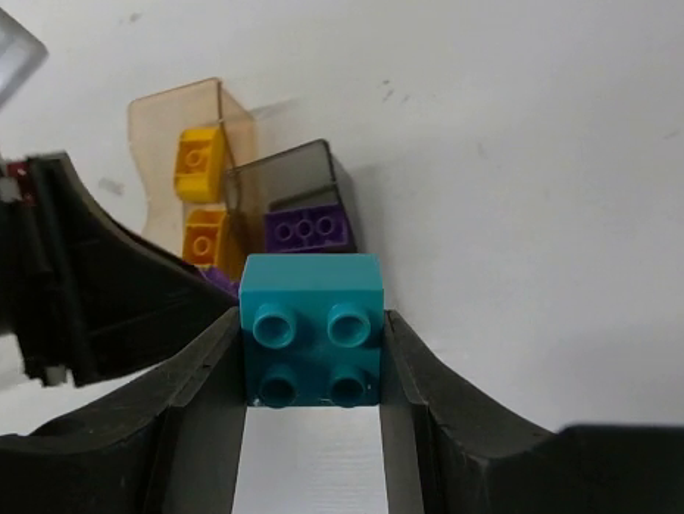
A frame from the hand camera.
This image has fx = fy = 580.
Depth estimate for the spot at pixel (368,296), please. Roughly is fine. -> 5 in or so.
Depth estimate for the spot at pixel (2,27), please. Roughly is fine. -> 9 in or so.
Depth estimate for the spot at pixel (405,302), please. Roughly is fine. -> 16 in or so.
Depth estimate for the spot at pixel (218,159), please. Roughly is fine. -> 18 in or so.
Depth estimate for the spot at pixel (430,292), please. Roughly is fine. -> 16 in or so.
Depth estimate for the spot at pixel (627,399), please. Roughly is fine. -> 14 in or so.
